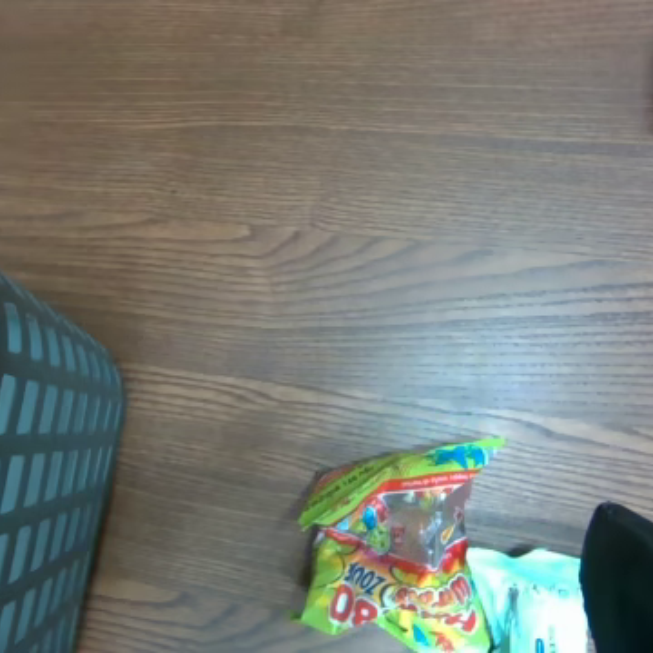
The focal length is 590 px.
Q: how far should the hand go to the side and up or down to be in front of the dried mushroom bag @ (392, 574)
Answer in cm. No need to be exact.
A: Right: 8 cm, then down: 24 cm
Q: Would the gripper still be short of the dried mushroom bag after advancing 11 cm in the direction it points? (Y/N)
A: Y
